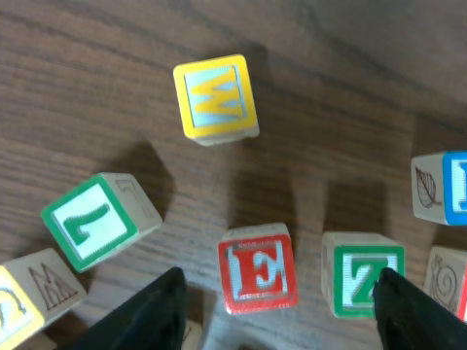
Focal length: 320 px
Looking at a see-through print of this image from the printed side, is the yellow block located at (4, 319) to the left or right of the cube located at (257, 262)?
Left.
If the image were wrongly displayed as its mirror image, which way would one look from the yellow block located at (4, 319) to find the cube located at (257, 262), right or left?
Left.
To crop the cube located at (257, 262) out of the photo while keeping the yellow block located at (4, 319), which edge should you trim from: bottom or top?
Top.
